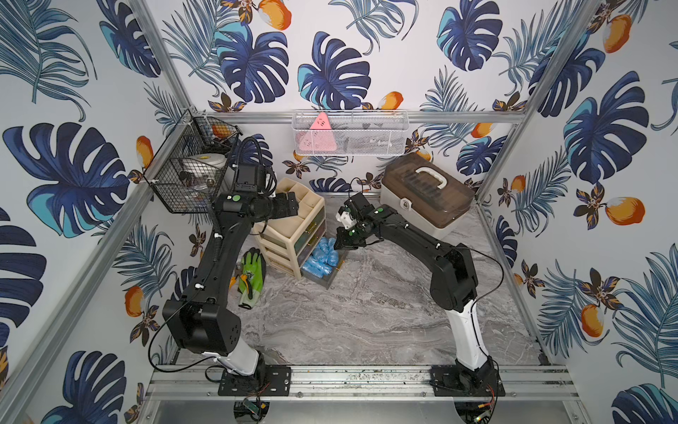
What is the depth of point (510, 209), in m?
1.062
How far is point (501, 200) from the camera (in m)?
1.114
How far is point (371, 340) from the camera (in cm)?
83.4
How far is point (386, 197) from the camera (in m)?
1.135
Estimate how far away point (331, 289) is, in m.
0.944
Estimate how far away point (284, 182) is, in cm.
89.4
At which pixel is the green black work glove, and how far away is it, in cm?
(253, 261), 99.0 cm
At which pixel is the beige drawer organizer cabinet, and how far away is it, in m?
(284, 241), 0.780 m
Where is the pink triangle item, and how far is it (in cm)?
(320, 137), 95.8 cm
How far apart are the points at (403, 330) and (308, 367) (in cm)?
32.1
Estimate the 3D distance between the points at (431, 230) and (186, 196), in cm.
83.7
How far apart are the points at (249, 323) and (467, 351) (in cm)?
64.9
